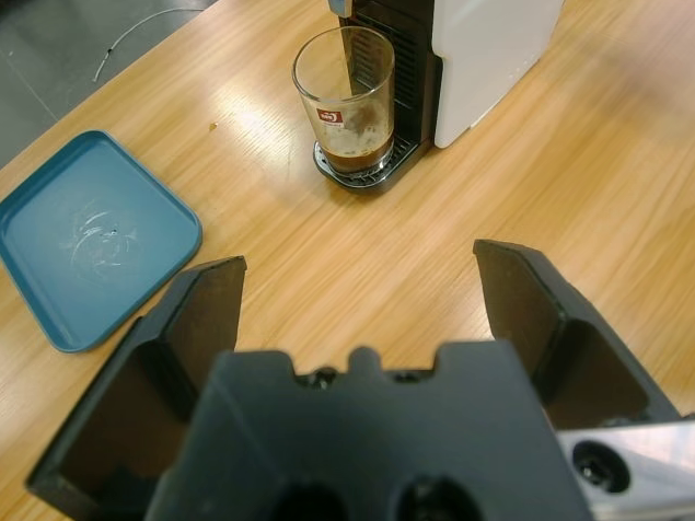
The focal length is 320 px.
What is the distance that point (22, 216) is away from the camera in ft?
1.209

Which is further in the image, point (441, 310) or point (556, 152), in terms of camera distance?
point (556, 152)

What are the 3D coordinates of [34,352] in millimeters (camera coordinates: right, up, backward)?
(-290, -86, -297)

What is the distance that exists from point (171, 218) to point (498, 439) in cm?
35.8

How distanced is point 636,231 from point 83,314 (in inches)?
19.39

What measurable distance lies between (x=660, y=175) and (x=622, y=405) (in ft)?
1.073

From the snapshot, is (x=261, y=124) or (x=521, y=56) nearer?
(x=521, y=56)

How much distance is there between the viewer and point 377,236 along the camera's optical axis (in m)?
0.295

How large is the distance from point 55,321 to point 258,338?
204 mm

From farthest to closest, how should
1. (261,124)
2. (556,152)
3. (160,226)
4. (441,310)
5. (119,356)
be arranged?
(261,124), (160,226), (556,152), (441,310), (119,356)

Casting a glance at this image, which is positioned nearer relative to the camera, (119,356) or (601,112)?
(119,356)

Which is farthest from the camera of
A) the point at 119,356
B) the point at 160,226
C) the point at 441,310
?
the point at 160,226

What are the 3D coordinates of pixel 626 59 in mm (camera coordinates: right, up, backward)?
(293, 211, -338)

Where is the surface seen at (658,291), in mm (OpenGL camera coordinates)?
(240, -24, -241)

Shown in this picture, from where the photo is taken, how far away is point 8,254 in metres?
0.348

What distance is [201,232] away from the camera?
0.318m

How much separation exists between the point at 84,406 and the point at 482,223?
0.288m

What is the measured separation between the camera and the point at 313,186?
12.88 inches

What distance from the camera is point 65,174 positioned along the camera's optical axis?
38.3cm

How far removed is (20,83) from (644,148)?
2784 millimetres

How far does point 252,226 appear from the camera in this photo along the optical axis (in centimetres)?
31.9

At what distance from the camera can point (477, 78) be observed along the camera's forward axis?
27.4 centimetres

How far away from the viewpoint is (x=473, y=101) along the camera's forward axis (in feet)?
0.973
